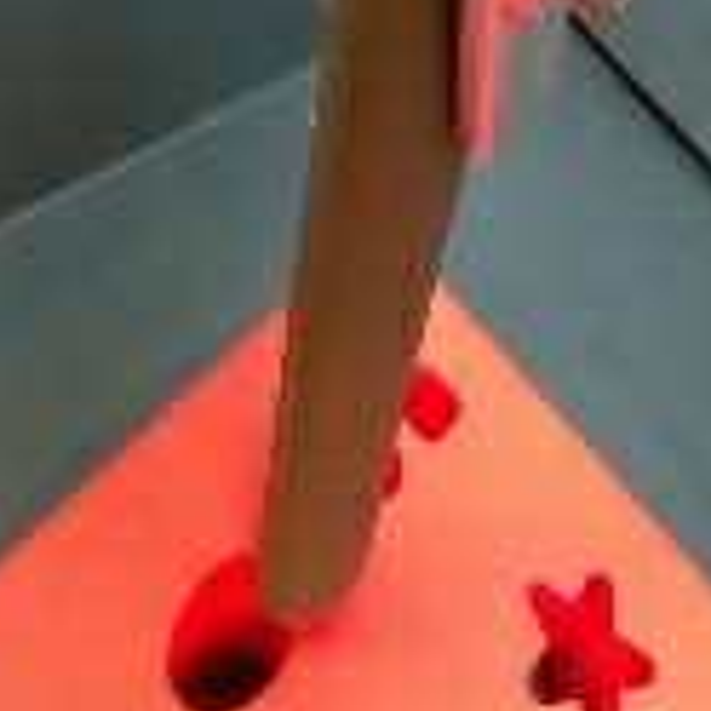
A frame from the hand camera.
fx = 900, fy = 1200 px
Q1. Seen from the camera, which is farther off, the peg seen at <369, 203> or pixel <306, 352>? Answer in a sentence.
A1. In this photo, of the peg seen at <369, 203> and pixel <306, 352>, the more distant one is pixel <306, 352>.

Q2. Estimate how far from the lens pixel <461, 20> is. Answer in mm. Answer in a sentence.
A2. The z-distance from the camera to pixel <461, 20> is 125 millimetres.

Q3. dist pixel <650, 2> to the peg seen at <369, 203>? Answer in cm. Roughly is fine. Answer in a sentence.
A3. A straight line from pixel <650, 2> to the peg seen at <369, 203> would be 34 centimetres long.

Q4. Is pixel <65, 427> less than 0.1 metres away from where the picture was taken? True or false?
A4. false

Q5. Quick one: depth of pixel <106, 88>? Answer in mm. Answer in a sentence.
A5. Pixel <106, 88> sits 334 millimetres from the camera.

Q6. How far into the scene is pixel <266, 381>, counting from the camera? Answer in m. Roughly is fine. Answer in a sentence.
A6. The distance between the lens and pixel <266, 381> is 0.26 metres.

